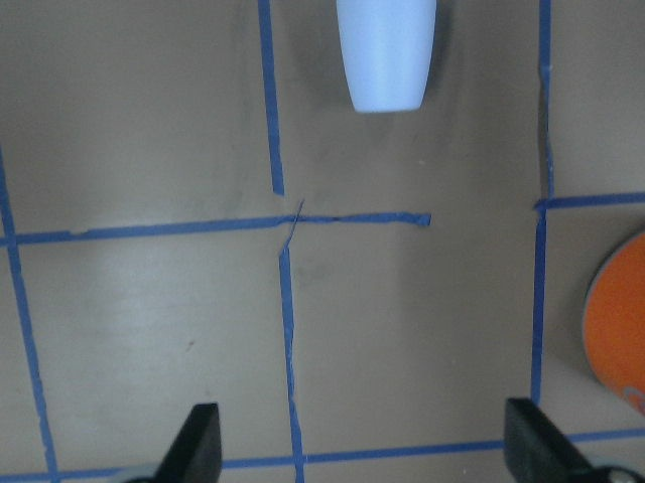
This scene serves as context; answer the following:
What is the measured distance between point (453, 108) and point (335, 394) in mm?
289

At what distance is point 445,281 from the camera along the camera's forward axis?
1.434 feet

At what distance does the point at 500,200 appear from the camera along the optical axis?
16.71 inches

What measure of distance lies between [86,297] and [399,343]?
29.6 cm

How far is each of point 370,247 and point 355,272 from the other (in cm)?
2.7

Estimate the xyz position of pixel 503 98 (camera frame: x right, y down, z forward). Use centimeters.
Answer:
(15.7, -12.7, 40.8)

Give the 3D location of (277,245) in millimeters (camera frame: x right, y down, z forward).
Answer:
(-42, 2, 427)

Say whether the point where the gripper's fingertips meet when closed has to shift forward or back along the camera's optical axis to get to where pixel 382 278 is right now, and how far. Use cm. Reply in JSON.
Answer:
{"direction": "forward", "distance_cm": 27.5}

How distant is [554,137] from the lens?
415mm

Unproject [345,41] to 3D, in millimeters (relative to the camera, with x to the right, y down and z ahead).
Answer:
(16, -152, 351)

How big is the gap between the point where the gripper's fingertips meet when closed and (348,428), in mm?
327

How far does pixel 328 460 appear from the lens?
0.469 m

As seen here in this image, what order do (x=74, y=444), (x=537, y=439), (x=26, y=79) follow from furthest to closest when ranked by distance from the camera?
1. (x=74, y=444)
2. (x=26, y=79)
3. (x=537, y=439)

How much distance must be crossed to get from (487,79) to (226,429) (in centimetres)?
40.6

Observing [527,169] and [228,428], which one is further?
[228,428]

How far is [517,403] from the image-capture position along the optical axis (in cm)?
13.9

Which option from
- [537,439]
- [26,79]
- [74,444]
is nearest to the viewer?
[537,439]

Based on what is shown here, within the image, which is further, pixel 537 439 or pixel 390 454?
pixel 390 454

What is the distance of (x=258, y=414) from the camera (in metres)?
0.457

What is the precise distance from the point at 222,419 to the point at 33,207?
0.859 ft

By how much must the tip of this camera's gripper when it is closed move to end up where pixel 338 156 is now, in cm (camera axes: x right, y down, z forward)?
(0.0, -13.5, 25.3)

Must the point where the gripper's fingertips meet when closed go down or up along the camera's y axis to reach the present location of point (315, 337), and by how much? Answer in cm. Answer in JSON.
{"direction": "down", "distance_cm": 3.2}

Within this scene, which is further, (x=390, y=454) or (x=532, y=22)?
(x=390, y=454)

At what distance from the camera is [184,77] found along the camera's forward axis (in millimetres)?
398

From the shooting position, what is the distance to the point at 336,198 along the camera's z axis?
0.420 metres

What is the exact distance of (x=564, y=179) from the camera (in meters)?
0.422

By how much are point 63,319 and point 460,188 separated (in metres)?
0.384
